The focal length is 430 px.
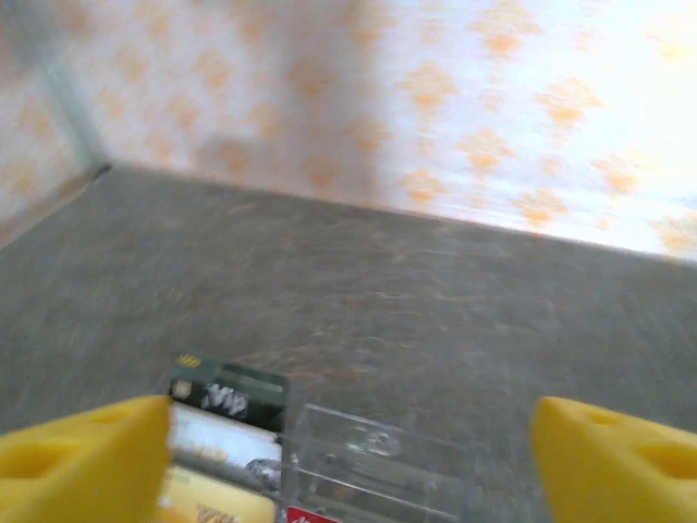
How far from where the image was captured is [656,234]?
1.509 feet

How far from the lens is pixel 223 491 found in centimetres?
24.8

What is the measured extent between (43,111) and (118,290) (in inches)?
14.93

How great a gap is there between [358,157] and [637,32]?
12.07 inches

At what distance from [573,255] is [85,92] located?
745 mm

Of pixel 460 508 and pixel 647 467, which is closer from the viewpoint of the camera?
pixel 647 467

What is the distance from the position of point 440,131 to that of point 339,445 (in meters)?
0.344

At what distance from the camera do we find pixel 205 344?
41.8 centimetres

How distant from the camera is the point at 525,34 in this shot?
1.286 ft

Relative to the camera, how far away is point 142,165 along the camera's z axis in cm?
70.9

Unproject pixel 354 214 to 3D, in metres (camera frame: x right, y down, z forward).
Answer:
(0.002, -0.058, 0.566)

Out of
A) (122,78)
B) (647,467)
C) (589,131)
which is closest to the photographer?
(647,467)

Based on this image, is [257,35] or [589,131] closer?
[589,131]

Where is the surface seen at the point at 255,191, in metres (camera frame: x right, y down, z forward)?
(-0.143, -0.098, 0.623)

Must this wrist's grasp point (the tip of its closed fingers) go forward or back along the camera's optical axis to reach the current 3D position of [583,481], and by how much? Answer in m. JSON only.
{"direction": "back", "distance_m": 0.018}

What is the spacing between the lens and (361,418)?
351 mm

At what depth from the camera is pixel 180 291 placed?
476 millimetres

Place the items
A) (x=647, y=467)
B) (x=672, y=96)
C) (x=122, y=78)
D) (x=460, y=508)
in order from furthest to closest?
(x=122, y=78), (x=672, y=96), (x=460, y=508), (x=647, y=467)

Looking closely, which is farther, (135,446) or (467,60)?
(467,60)

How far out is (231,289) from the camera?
474mm

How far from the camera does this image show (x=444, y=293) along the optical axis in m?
0.449

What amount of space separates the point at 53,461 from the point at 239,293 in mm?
404

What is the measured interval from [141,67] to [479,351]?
58.0 cm

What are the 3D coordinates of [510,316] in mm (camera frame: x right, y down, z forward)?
(156, 58, 421)

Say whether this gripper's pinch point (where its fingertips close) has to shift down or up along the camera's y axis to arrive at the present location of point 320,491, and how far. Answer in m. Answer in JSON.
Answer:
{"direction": "down", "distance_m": 0.136}

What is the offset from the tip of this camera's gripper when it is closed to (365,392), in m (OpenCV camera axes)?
(0.010, 0.082, 0.275)

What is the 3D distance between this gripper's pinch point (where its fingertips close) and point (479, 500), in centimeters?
26.3
